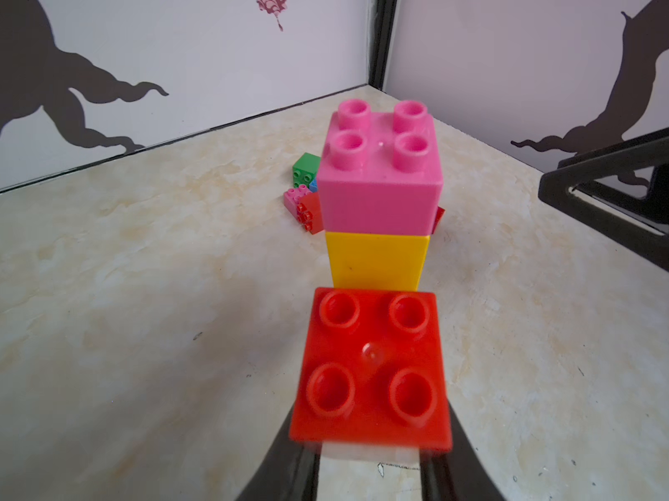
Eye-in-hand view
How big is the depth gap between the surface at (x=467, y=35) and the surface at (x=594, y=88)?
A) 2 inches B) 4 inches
B
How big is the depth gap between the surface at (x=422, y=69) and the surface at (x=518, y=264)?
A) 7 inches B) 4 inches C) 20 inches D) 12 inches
D
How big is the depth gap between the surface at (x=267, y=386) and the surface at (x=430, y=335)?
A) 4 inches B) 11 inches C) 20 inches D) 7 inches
D
